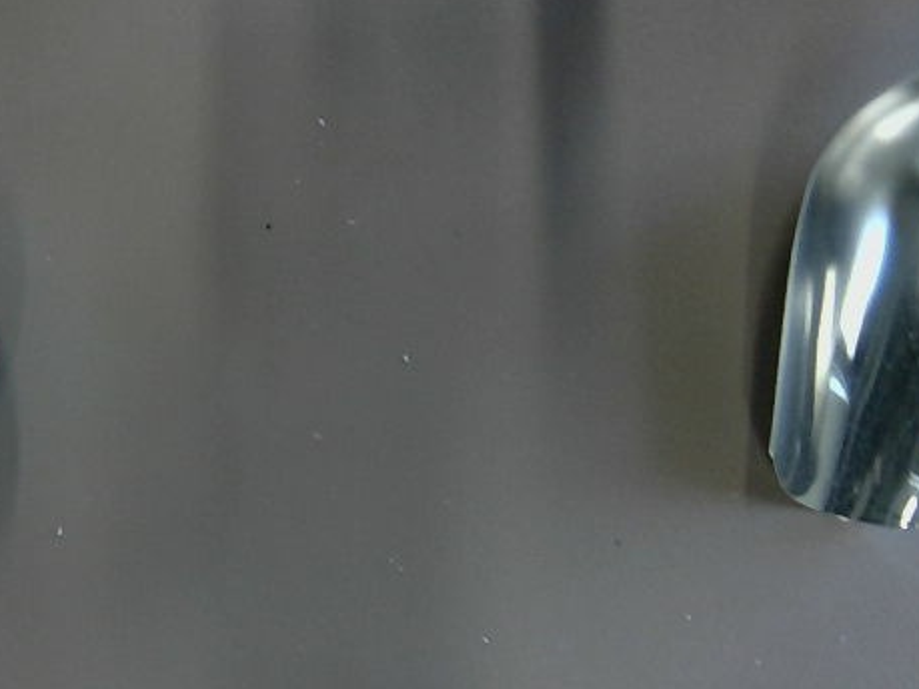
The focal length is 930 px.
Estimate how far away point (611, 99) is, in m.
0.339
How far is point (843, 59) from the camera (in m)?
0.332
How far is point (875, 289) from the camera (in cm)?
30.4
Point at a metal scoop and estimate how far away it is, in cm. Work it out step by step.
Position in the image: (873, 435)
Opposite edges: (873, 101), (873, 521)
Apparent size = 521 - 101 = 420 px
Actual size ~ 13.7 cm
Depth = focal length * actual size / apparent size = 930 * 13.7 / 420 = 30.3 cm
